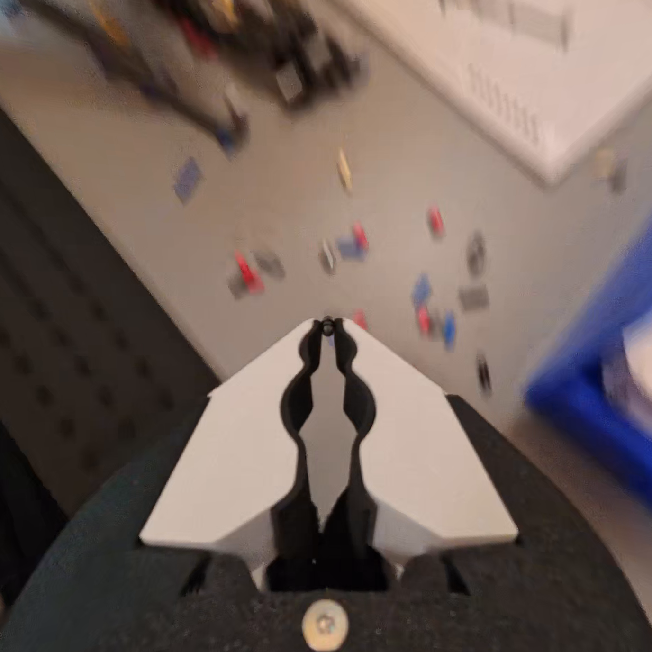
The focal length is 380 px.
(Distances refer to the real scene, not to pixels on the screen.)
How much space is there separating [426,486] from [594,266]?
24.0 cm

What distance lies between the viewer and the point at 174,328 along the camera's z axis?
0.730 feet

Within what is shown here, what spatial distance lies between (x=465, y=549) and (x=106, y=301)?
21.9 cm

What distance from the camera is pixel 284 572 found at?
0.188 meters

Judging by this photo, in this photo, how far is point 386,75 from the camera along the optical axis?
0.944ft

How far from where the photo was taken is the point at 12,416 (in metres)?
0.197

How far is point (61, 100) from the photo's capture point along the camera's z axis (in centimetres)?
28.2

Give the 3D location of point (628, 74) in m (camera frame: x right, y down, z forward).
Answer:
(0.213, -0.174, 0.284)

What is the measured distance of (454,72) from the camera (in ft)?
0.935

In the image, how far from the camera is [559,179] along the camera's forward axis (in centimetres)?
26.2

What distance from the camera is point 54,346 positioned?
8.18 inches

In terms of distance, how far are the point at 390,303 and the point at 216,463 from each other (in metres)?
0.178

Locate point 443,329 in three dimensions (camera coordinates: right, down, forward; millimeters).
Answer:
(71, 4, 232)

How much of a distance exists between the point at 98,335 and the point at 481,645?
22.2 centimetres

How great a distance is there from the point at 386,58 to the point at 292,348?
0.270m

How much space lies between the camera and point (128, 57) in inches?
11.20

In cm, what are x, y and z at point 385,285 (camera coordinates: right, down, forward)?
(3.7, -2.4, 24.1)

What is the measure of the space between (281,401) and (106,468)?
0.493 feet
